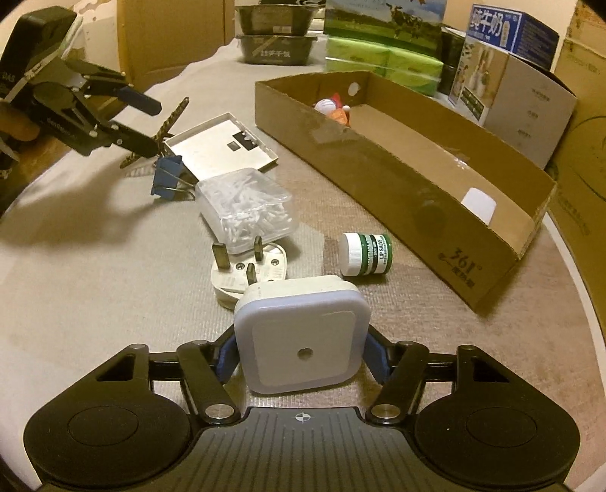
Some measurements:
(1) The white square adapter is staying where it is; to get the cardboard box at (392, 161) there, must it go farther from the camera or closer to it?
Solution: Closer.
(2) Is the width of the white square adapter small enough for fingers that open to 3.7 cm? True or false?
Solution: False.
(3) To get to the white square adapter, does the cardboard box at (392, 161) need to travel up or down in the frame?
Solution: Down.
